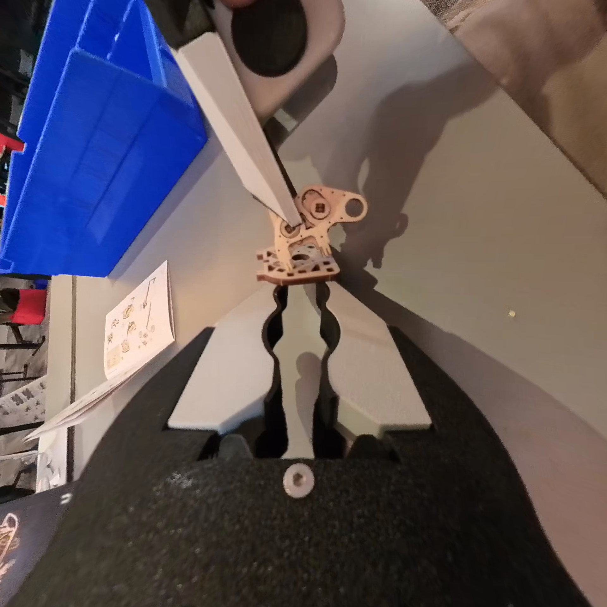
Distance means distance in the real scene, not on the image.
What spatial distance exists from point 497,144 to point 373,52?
100 mm

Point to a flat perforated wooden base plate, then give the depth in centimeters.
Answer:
(297, 267), 11.7 centimeters

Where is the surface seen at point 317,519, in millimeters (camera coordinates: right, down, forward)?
(2, 38, 45)

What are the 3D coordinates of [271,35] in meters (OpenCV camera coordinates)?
(-0.011, -0.091, 0.087)

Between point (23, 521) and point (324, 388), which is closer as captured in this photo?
point (324, 388)

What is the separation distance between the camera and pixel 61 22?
27.8 cm

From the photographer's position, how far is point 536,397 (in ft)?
0.305

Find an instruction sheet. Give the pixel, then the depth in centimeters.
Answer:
(137, 321), 28.8 centimeters

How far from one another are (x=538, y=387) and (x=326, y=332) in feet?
0.264

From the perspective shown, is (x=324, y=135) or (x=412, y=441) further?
(x=324, y=135)

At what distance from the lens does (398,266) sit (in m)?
0.128

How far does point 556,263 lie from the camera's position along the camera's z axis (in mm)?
94

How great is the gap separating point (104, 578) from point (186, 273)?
23.5 centimetres

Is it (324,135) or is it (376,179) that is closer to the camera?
(376,179)

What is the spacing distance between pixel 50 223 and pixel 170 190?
0.122 metres

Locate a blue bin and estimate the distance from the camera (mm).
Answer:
[98,157], 225 mm

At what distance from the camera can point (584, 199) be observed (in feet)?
0.301

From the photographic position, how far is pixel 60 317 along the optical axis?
0.503m

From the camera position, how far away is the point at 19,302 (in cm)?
318.6

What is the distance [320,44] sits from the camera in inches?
3.54
